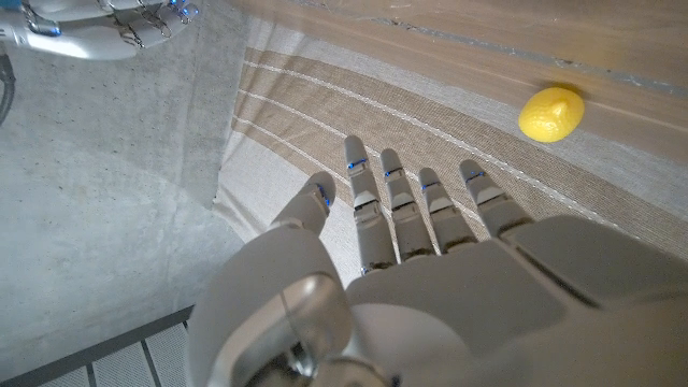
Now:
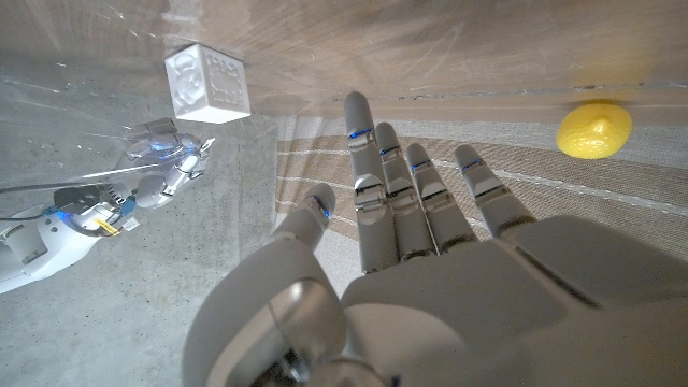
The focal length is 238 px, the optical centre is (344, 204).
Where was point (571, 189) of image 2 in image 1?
[511, 173]
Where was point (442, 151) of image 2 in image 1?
[417, 108]
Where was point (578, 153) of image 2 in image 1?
[533, 132]
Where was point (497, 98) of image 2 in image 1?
[483, 55]
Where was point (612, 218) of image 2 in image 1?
[533, 205]
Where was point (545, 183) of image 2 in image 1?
[493, 162]
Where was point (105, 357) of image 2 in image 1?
out of view
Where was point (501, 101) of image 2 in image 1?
[486, 61]
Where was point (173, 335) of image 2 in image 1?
[92, 232]
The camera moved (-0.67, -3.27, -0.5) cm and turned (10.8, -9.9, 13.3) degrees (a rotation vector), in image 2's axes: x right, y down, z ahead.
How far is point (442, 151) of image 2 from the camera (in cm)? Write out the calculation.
In image 1: (417, 108)
Lens distortion: small, but non-square pixels can throw off triangulation
Depth ≈ 57.3 cm
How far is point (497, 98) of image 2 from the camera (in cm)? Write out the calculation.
In image 1: (483, 55)
Lens distortion: small, but non-square pixels can throw off triangulation
Depth ≈ 30.0 cm
